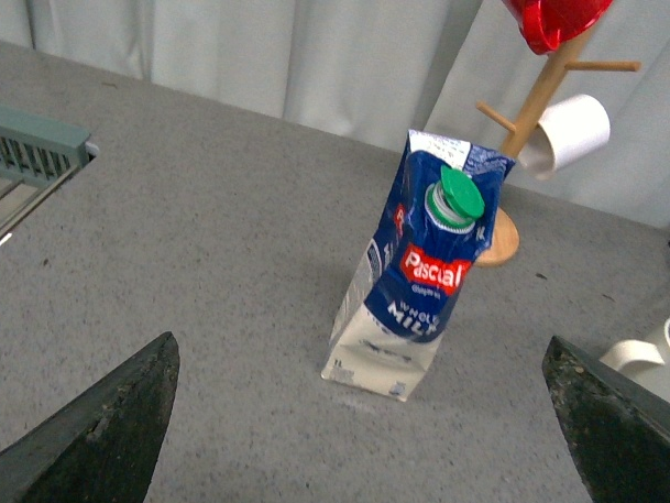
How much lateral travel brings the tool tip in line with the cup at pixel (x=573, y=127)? right 24.5 centimeters
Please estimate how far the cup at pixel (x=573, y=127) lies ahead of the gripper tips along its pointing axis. approximately 36.7 centimeters
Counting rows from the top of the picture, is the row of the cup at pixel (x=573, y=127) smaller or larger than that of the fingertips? smaller
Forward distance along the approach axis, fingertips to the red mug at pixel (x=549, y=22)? approximately 30.1 centimeters
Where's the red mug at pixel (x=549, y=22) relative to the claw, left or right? right
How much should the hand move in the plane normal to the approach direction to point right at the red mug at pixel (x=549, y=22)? right 16.7 centimeters and up 6.8 centimeters
